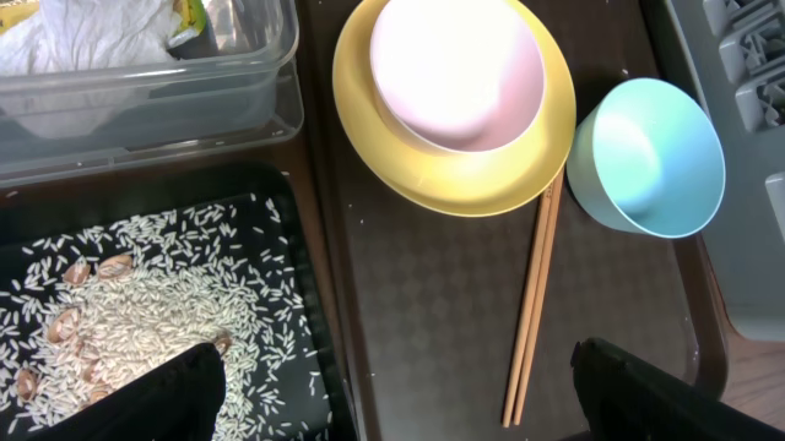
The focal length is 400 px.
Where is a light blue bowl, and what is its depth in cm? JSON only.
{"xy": [644, 161], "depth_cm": 33.2}
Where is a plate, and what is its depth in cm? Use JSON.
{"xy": [478, 184], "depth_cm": 29.5}
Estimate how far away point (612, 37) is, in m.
0.35
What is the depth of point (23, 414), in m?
0.21
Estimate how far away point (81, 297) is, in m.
0.22
